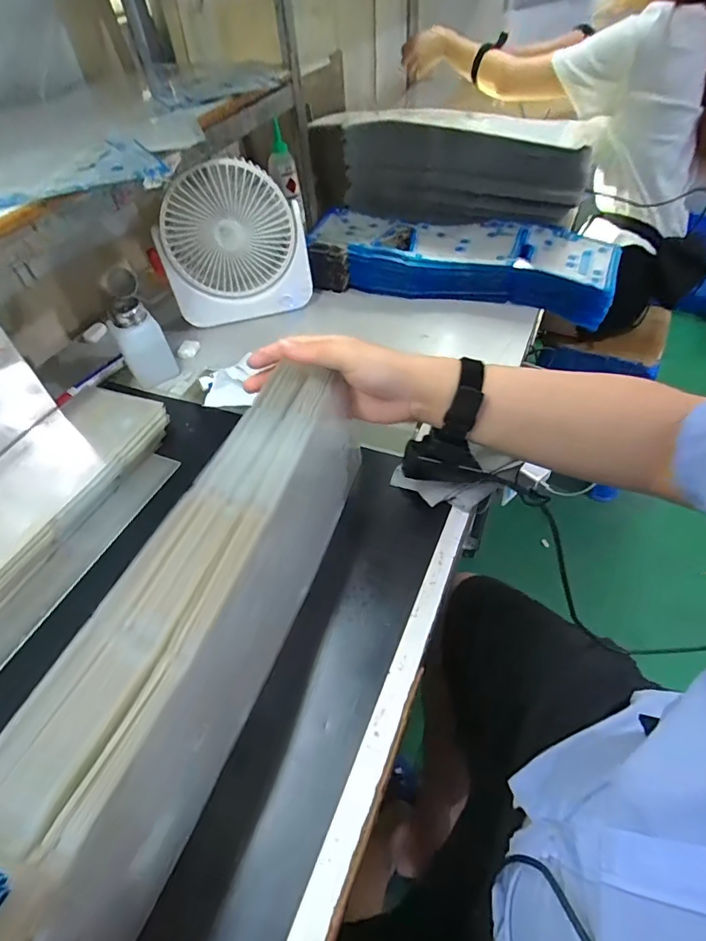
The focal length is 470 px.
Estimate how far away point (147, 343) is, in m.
0.577
